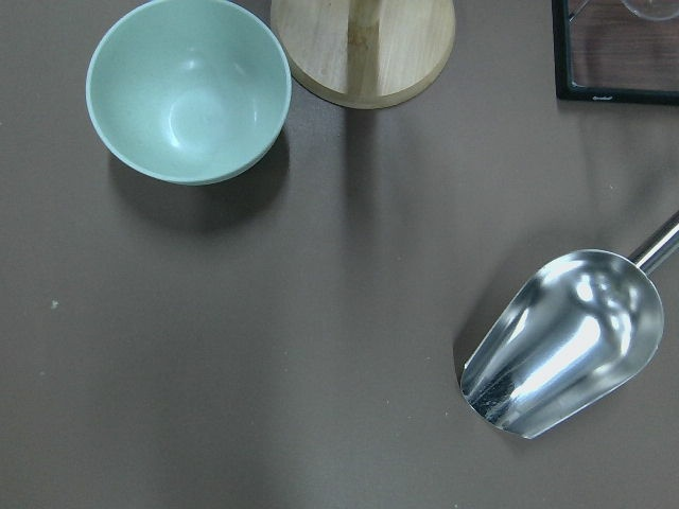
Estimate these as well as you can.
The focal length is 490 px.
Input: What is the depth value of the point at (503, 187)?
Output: roughly 39.0 cm
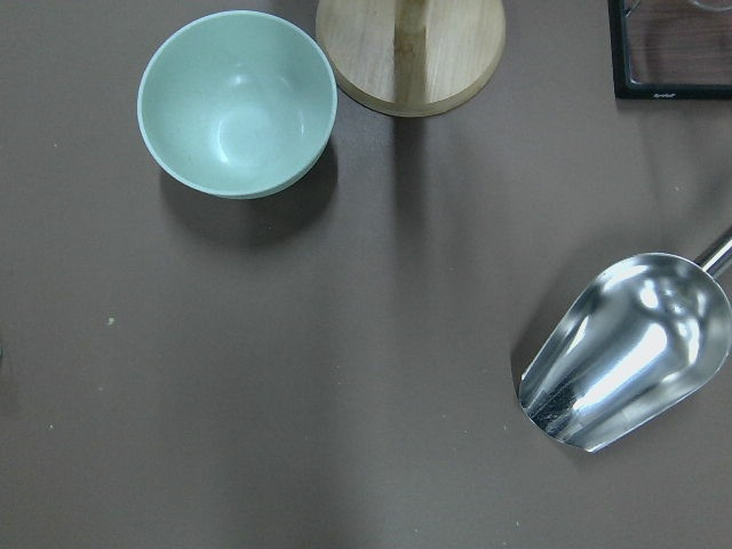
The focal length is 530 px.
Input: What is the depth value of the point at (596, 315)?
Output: roughly 36.3 cm
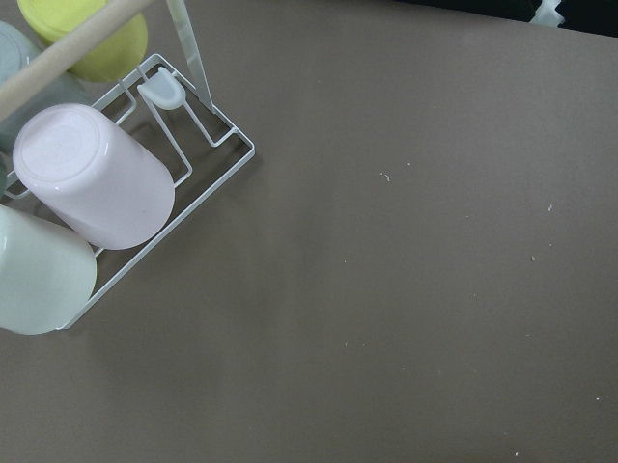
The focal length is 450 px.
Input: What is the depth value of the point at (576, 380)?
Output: roughly 41.2 cm
